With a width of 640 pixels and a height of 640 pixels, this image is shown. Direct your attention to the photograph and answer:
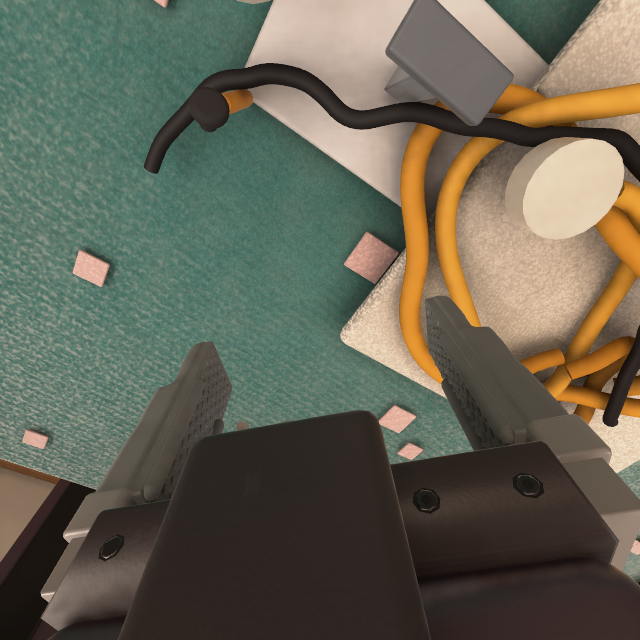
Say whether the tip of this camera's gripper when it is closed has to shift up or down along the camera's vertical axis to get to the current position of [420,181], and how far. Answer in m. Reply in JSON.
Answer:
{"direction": "up", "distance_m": 0.104}

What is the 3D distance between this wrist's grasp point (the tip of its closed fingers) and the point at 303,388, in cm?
22.7

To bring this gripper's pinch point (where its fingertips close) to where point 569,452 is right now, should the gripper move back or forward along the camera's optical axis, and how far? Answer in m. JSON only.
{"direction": "back", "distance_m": 0.085}

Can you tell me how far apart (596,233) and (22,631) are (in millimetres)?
903

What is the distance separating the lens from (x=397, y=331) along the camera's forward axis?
0.297m

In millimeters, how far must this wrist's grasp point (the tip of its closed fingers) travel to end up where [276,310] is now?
175

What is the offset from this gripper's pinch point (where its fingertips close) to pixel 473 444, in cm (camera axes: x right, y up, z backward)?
(4.7, -2.7, 5.0)

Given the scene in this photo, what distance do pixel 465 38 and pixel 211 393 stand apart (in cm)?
17.3

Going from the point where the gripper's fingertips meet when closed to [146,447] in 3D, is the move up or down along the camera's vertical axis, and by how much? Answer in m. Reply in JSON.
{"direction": "down", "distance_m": 0.026}

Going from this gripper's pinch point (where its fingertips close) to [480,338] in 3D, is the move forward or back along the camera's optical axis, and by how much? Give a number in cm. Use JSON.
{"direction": "back", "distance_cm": 4.4}

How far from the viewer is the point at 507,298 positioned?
0.923 feet

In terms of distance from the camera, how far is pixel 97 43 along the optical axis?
226 millimetres

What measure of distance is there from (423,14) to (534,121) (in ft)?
0.346

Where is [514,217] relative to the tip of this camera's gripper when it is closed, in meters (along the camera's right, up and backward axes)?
(0.116, 0.073, -0.049)

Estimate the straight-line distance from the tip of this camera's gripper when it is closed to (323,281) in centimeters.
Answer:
16.1

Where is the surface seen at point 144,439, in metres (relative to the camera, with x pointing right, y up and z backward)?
(-0.054, -0.037, -0.106)

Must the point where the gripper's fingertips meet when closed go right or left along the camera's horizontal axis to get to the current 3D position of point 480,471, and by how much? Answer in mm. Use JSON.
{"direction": "right", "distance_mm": 29}

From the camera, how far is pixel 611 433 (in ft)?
1.189

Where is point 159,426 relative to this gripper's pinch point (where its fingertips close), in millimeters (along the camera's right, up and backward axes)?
(-52, -22, 48)

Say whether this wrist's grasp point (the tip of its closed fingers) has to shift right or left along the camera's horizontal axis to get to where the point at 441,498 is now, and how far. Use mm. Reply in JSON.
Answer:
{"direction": "right", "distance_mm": 21}
